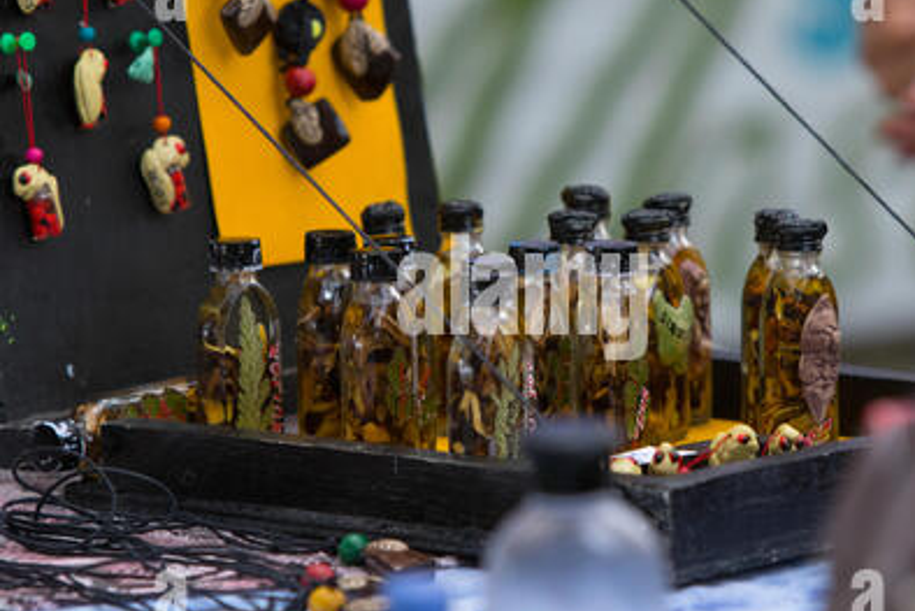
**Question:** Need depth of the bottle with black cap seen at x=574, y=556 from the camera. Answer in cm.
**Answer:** About 82.6 centimetres.

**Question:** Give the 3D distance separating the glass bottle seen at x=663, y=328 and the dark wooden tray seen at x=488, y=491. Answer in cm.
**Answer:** About 22.3 centimetres.

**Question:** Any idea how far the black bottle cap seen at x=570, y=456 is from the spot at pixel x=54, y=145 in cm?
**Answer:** About 60.5 centimetres.

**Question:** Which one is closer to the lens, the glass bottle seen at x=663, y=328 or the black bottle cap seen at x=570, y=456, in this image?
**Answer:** The black bottle cap.

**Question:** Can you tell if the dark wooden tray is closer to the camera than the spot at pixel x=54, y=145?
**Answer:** Yes.

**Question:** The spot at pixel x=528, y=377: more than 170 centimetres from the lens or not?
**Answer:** No.

